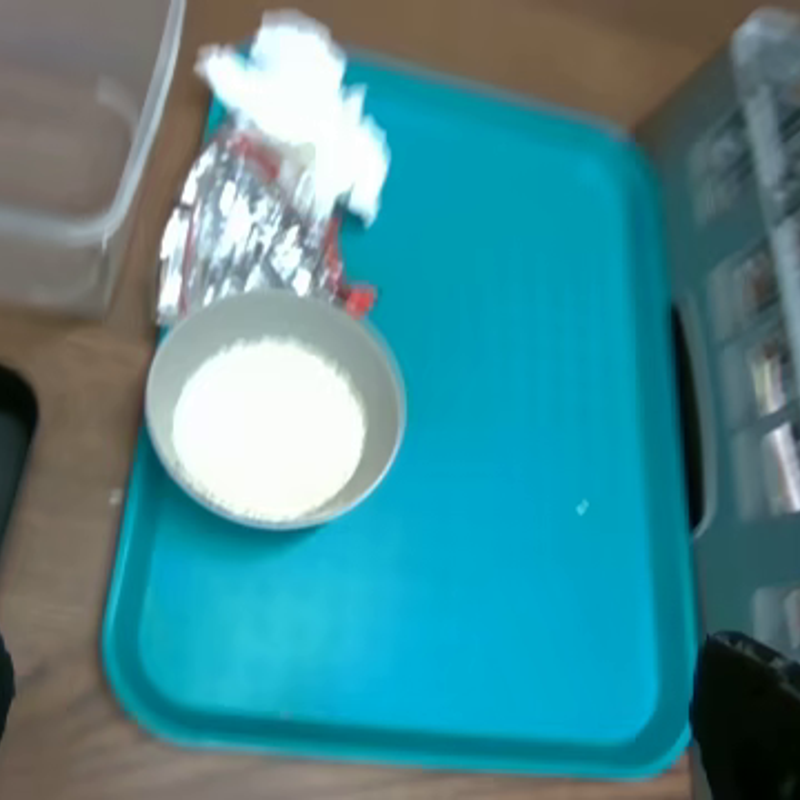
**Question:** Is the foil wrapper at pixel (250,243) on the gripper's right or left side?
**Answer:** Left

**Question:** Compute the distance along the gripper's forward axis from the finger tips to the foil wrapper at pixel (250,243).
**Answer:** 11.8 in

